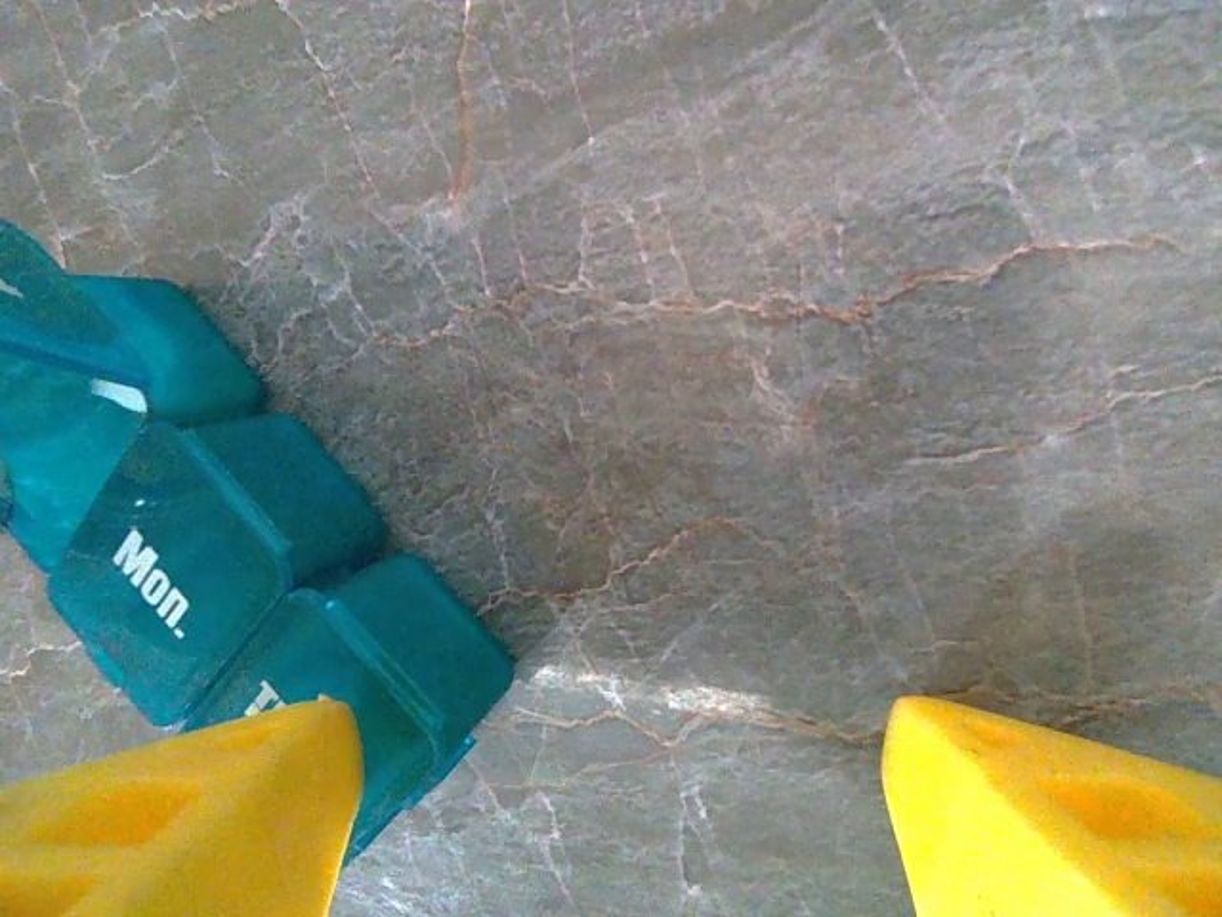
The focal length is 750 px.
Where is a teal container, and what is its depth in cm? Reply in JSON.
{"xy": [218, 516], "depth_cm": 9.4}
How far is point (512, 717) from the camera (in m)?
0.11
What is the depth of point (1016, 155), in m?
0.08
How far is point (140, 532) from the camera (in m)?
0.10
